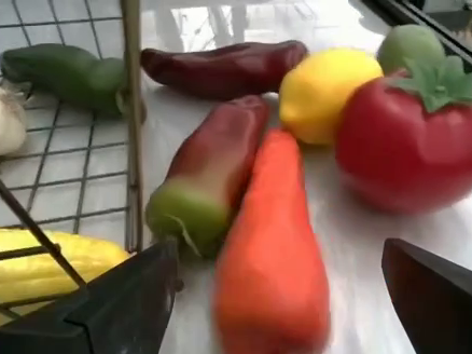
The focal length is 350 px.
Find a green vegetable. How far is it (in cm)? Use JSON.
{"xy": [67, 73], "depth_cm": 23.3}
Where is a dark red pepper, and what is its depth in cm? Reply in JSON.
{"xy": [224, 65], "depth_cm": 23.8}
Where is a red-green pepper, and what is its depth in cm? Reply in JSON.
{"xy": [213, 174], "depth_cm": 16.1}
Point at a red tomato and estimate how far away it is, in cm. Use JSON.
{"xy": [417, 134], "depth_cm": 14.4}
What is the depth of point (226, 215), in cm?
15.4
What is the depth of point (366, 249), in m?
0.170
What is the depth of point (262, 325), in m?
0.112
